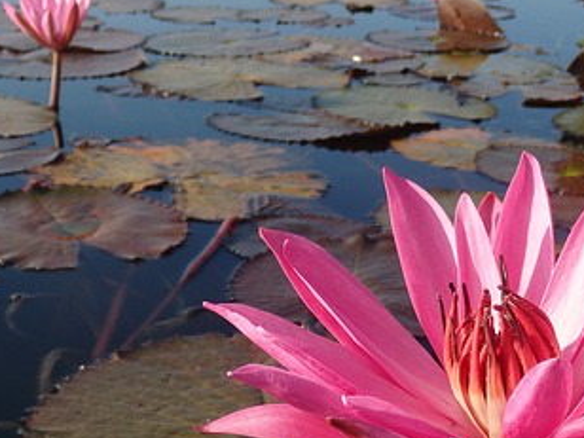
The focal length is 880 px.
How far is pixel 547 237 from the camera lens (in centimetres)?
76

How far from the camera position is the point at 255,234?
5.58ft

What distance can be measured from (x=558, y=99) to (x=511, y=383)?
2177 mm

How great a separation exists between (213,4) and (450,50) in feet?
3.88

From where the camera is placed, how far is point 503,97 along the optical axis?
2730 millimetres

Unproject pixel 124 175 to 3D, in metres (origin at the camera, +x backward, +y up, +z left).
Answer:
(-1.93, 0.10, 0.37)

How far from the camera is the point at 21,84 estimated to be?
105 inches

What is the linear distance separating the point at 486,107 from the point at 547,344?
78.0 inches

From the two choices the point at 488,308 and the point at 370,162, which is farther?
the point at 370,162

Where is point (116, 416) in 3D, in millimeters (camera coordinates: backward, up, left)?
(-1114, -247, 221)

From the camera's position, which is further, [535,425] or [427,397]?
[427,397]

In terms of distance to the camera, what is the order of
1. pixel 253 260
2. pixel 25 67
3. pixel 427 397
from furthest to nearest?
pixel 25 67, pixel 253 260, pixel 427 397

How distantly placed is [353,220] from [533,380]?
125 cm

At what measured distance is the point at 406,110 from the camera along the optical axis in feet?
7.96

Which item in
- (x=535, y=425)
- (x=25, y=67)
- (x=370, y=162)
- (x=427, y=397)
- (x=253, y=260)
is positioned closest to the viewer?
(x=535, y=425)

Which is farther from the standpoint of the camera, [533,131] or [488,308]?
[533,131]

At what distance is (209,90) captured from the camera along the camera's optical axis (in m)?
2.55

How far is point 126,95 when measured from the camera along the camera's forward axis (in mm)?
2574

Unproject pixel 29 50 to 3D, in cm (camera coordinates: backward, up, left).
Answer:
(-298, 58, 90)

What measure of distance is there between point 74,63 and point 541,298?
2.33 meters

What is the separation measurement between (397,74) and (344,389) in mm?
2320

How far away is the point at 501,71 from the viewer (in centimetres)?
293

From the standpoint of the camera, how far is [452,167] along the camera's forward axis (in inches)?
81.6
